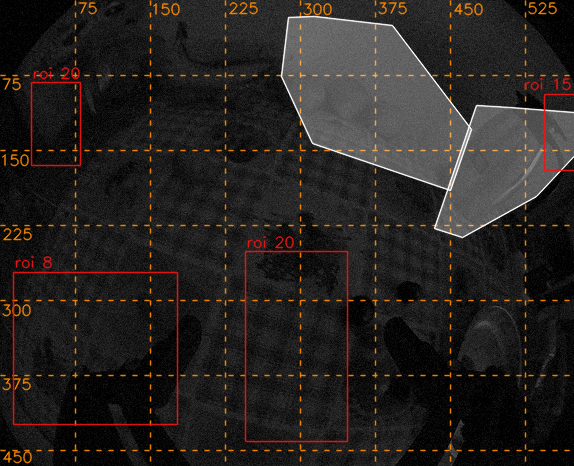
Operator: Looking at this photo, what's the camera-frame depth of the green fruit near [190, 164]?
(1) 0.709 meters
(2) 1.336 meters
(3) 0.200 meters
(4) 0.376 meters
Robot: (3) 0.200 meters
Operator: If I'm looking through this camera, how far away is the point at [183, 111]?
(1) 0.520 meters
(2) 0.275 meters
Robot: (2) 0.275 meters
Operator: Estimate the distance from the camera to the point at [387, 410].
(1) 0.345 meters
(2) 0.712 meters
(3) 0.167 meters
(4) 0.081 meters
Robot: (3) 0.167 meters
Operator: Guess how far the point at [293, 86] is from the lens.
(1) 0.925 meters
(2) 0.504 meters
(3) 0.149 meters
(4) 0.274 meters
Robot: (4) 0.274 meters
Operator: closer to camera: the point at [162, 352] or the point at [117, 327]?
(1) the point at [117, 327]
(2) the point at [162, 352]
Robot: (2) the point at [162, 352]
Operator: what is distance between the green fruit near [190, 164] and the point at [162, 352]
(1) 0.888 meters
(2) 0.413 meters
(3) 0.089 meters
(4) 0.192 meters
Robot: (4) 0.192 meters
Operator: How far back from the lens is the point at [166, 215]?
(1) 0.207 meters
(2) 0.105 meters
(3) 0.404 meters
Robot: (1) 0.207 meters
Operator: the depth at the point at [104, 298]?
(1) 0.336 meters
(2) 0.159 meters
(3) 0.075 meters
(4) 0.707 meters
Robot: (2) 0.159 meters
